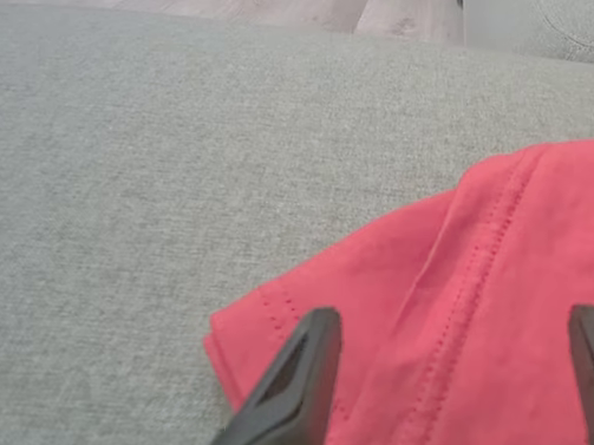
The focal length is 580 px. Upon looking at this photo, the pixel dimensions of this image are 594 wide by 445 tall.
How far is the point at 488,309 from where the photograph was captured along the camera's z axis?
0.428 ft

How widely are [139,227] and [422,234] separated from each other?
8.7 centimetres

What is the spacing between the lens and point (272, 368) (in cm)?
9.0

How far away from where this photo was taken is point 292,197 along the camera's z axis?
0.647 ft

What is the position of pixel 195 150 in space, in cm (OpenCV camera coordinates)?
(-3.4, -2.5, 22.5)

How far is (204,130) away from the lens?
23.8 cm

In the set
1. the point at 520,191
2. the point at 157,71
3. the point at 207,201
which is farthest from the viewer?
the point at 157,71

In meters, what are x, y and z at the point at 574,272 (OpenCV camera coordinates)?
(0.069, 0.012, 0.135)

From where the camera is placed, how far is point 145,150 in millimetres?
227

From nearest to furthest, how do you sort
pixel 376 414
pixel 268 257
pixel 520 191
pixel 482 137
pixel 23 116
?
pixel 376 414 → pixel 520 191 → pixel 268 257 → pixel 482 137 → pixel 23 116

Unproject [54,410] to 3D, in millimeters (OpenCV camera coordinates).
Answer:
(-52, 42, 140)

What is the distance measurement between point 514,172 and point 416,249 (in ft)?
0.126

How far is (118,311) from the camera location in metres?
0.162

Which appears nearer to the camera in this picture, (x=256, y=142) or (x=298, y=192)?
(x=298, y=192)

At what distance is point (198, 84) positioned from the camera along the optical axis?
0.905 feet

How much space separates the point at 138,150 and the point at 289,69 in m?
0.097

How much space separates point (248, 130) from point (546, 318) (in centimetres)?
14.4

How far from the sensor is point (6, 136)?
0.791ft

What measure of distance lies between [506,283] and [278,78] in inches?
6.97

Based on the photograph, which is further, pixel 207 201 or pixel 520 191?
pixel 207 201

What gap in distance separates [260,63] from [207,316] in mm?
176

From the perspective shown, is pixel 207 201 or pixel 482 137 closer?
pixel 207 201

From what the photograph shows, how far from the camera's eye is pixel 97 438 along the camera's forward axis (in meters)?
0.133
